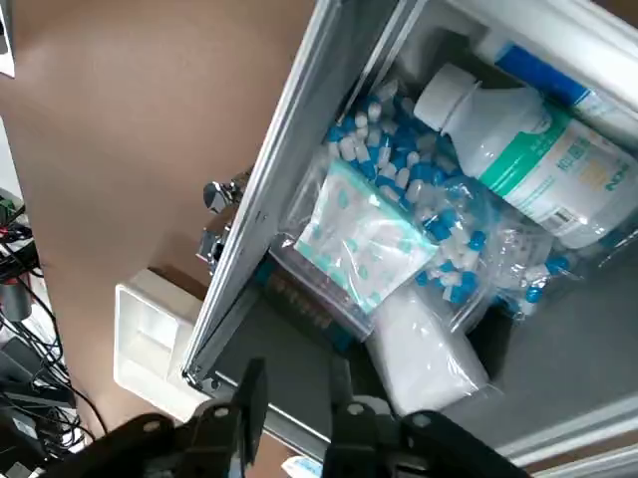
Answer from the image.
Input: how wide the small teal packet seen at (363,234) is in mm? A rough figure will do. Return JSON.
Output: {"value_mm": 63}
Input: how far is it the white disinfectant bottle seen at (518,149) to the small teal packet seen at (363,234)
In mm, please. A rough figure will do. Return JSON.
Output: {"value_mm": 81}
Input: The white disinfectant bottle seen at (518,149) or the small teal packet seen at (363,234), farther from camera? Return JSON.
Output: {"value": "small teal packet"}
